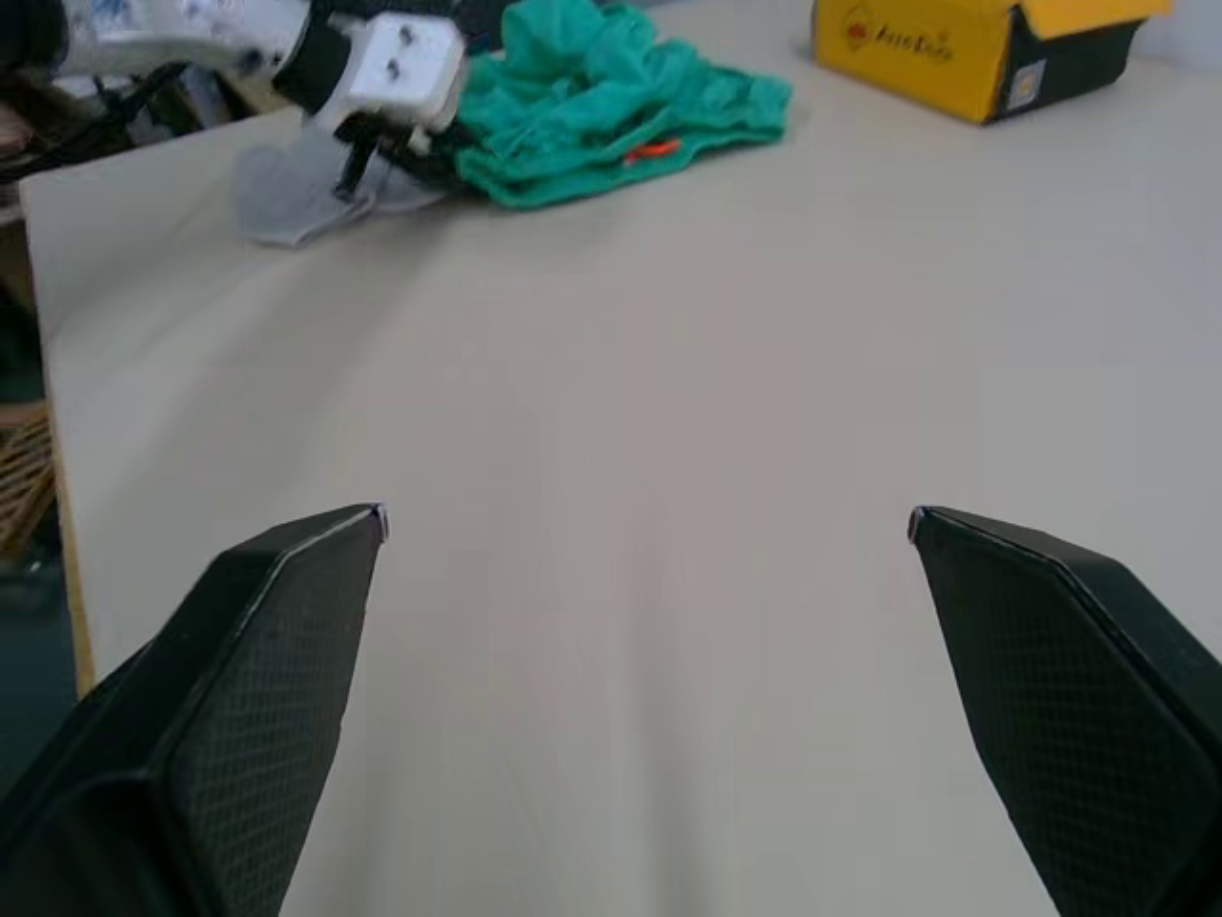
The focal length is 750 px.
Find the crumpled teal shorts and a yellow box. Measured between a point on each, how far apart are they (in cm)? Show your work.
Crumpled teal shorts: at (621, 98), depth ≈ 46.8 cm
Yellow box: at (974, 46), depth ≈ 48.1 cm
Offset in the image plane ≈ 23.5 cm
Depth offset = 48.1 - 46.8 = 1.3 cm
Distance = sqrt(offset in the image plane^2 + depth offset^2) = sqrt(23.5^2 + 1.3^2) = 23.5 cm
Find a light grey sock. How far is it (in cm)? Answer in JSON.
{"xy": [296, 191], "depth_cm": 49.8}
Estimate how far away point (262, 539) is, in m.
0.08
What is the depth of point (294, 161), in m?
0.53
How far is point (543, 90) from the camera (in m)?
0.53
